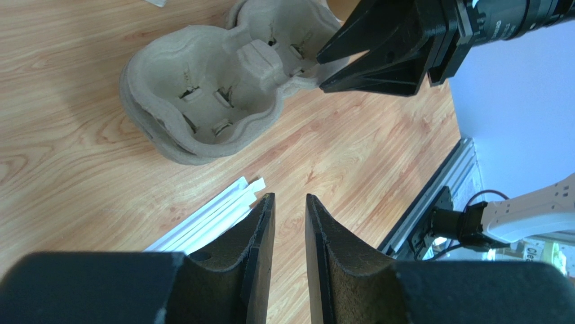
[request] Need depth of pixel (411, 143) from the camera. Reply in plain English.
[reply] Seen from the camera, pixel (411, 143) lies at a depth of 60.4 centimetres.
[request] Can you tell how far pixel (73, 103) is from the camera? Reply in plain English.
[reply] In this image, the depth of pixel (73, 103) is roughly 24.6 centimetres.
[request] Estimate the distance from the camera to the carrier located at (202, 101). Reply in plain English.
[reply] The range from the camera to the carrier located at (202, 101) is 26.9 centimetres.
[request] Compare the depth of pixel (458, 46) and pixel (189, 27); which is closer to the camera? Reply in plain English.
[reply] When pixel (458, 46) and pixel (189, 27) are compared by distance to the camera, the closer is pixel (458, 46).
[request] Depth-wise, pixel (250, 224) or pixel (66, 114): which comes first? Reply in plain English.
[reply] Of pixel (250, 224) and pixel (66, 114), the lower depth value goes to pixel (250, 224).
